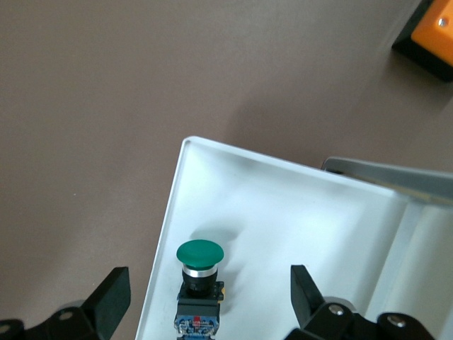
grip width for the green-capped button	3.6 centimetres
